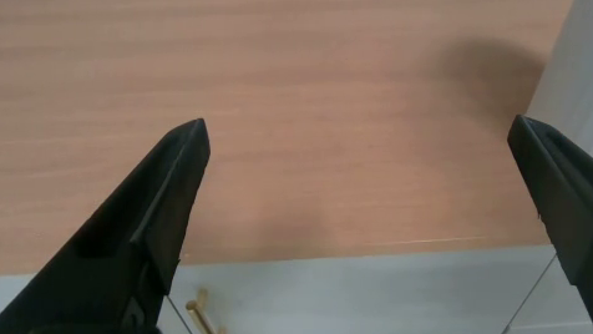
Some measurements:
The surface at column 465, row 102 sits 44.3 cm from the camera.
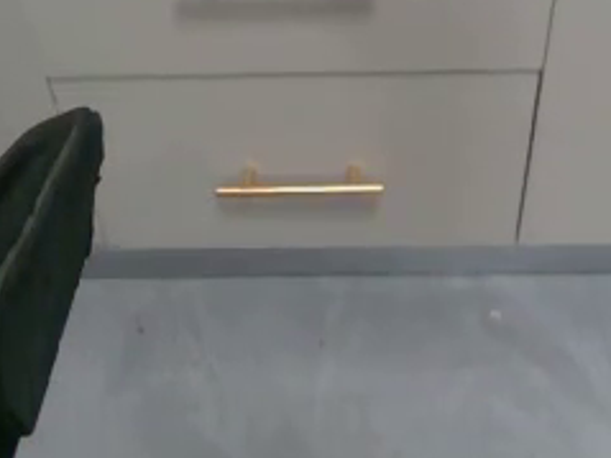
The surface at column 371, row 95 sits 76.4 cm from the camera.
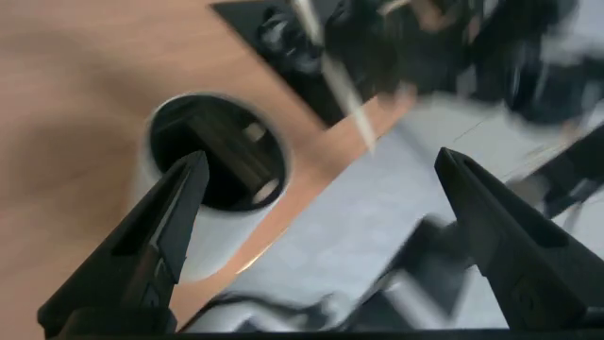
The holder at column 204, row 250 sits 30.6 cm from the camera.
